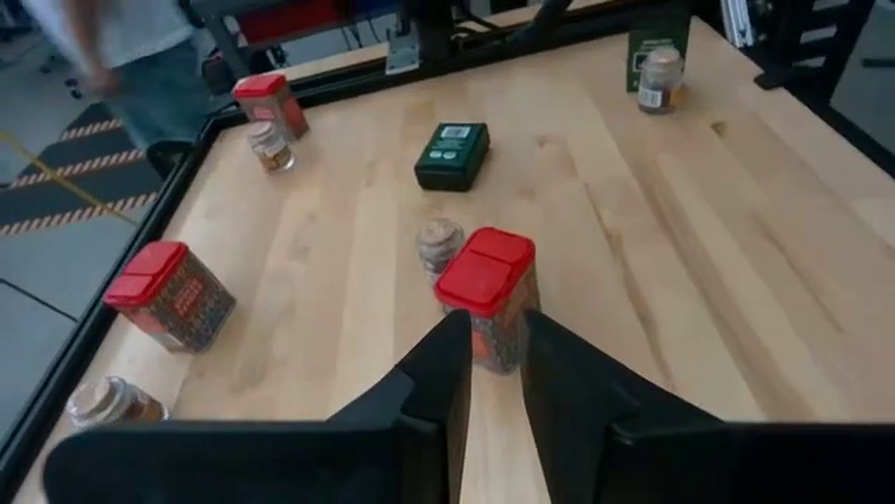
How much does the wrist need to advance for the fingertips to be even with the red tin at <485, 287>, in inches? Digits only. Answer: 6.1
Is the pointing axis of your fingers within 1in of the red tin at <485, 287>? Answer: no
